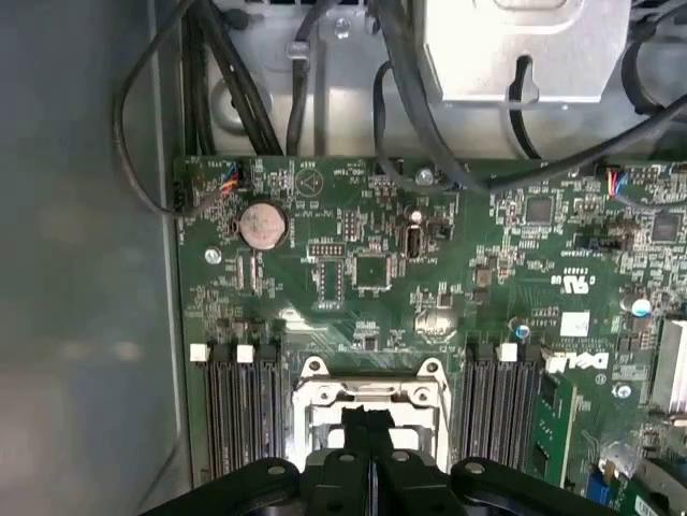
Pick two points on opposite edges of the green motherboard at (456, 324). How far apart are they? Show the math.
Actual size ≈ 23.0 cm
Opposite edges: (182, 320), (662, 328)
Apparent size = sqrt((662 - 182)^2 + (328 - 320)^2) = 480 px
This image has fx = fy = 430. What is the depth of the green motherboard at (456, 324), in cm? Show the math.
Distance = focal length * actual size / apparent size = 430 * 23.0 / 480 = 20.6 cm
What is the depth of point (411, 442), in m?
0.20
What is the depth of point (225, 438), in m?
0.21
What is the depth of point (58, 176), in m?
0.12
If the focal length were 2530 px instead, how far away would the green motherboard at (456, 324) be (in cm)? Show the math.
Distance = focal length * actual size / apparent size = 2530 * 23.0 / 480 = 121.2 cm
